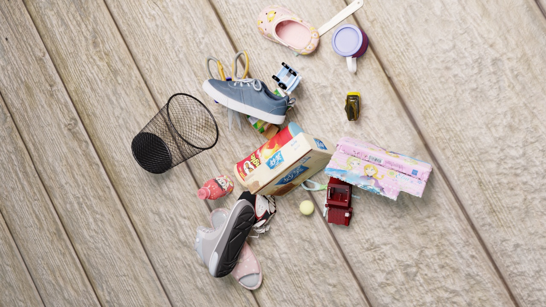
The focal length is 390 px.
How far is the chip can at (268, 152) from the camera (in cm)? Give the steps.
Edge pixels: (237, 179), (295, 123)
Physical size parallel to the image plane ≈ 22.6 cm
Apparent size = √((295 − 237)² + (179 − 123)²) = 81 px
Depth = focal length × physical size ÷ apparent size = 390 × 22.6 ÷ 81 = 108.8 cm
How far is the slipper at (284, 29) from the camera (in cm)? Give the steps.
Edge pixels: (258, 14), (318, 44)
Physical size parallel to the image plane ≈ 17.2 cm
Apparent size = √((318 − 258)² + (44 − 14)²) = 67 px
Depth = focal length × physical size ÷ apparent size = 390 × 17.2 ÷ 67 = 100.1 cm
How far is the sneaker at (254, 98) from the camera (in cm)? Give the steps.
Edge pixels: (205, 80), (287, 109)
Physical size parallel to the image plane ≈ 22.0 cm
Apparent size = √((287 − 205)² + (109 − 80)²) = 87 px
Depth = focal length × physical size ÷ apparent size = 390 × 22.0 ÷ 87 = 98.6 cm
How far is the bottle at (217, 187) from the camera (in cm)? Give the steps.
Edge pixels: (197, 196), (233, 181)
Physical size parallel to the image plane ≈ 11.3 cm
Apparent size = √((233 − 197)² + (196 − 181)²) = 39 px
Depth = focal length × physical size ÷ apparent size = 390 × 11.3 ÷ 39 = 113.0 cm
